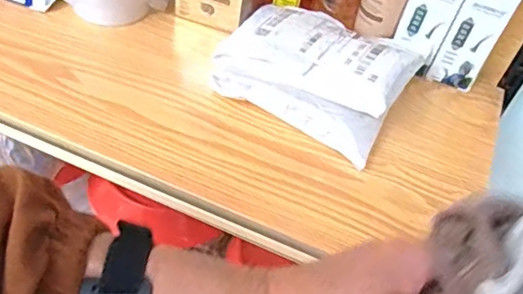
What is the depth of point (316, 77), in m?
0.475
